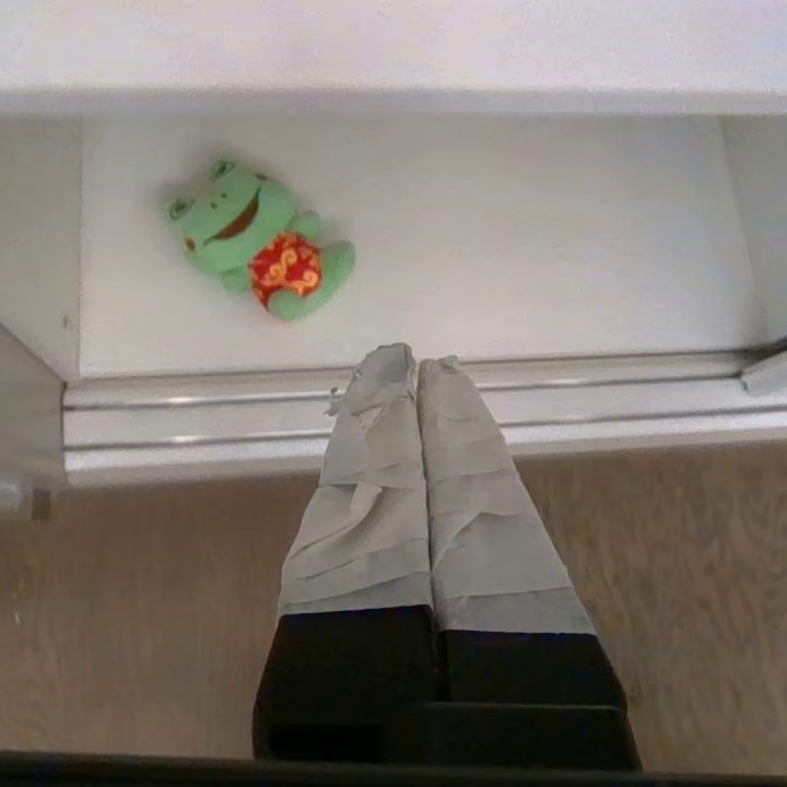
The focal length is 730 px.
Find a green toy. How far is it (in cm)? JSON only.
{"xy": [249, 236], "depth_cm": 72.6}
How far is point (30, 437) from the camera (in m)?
0.65
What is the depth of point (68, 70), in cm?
30.1
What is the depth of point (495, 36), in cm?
33.1
